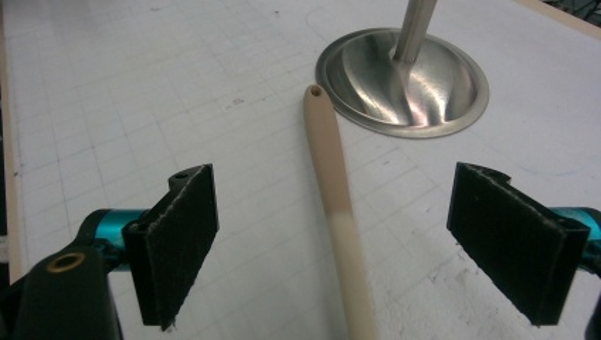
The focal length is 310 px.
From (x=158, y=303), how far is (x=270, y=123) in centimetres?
18.1

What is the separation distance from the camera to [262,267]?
0.17 meters

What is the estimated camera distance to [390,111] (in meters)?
0.23

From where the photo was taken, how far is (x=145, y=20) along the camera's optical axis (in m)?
0.33

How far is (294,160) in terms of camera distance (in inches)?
8.44

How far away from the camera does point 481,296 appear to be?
16.0 centimetres

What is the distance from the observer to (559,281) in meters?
0.06

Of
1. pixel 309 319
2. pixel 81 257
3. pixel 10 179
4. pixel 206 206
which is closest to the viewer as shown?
pixel 81 257

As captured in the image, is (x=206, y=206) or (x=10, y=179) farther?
(x=10, y=179)

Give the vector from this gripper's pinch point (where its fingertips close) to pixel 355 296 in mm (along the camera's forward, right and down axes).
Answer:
(40, 18, 57)

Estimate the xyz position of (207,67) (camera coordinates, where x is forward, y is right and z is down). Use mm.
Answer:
(278, -84, -93)

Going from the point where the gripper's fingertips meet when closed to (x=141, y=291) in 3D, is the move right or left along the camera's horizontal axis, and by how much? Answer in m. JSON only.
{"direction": "left", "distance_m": 0.043}

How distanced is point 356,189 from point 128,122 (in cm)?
18.0

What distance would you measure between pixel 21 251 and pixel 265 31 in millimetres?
264

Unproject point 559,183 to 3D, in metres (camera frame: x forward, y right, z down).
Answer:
(0.202, 0.171, 0.009)

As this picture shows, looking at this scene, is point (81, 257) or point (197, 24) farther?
point (197, 24)

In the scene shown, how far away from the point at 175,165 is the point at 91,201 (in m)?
0.06

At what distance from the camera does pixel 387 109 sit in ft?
0.77

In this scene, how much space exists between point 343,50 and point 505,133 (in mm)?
151

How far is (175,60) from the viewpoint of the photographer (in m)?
0.28

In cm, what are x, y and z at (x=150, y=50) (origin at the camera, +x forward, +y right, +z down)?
(29.5, -14.4, -11.5)

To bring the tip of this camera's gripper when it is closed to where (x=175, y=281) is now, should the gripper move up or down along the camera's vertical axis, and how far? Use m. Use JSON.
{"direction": "down", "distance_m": 0.020}

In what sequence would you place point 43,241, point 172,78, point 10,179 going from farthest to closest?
1. point 172,78
2. point 10,179
3. point 43,241

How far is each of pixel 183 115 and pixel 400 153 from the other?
16.7 cm

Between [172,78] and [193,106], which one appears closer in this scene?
[193,106]

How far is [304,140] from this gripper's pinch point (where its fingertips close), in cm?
11.6

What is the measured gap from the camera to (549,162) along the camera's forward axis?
0.696 ft
